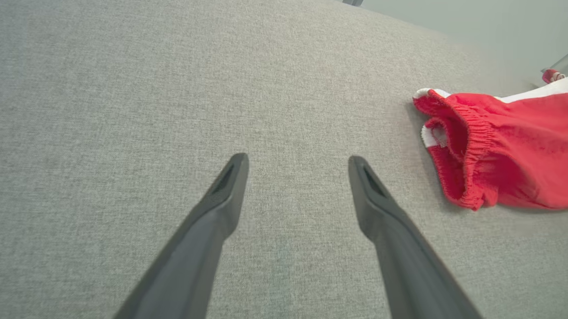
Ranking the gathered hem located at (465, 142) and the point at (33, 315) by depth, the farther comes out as the gathered hem located at (465, 142).
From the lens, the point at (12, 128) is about 14.7 centimeters away.
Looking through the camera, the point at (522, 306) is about 20.2 centimeters away.
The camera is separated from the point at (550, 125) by 24.9 centimeters.
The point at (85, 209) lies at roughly 13.9 centimeters from the camera.
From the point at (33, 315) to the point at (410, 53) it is 42.3 centimeters.
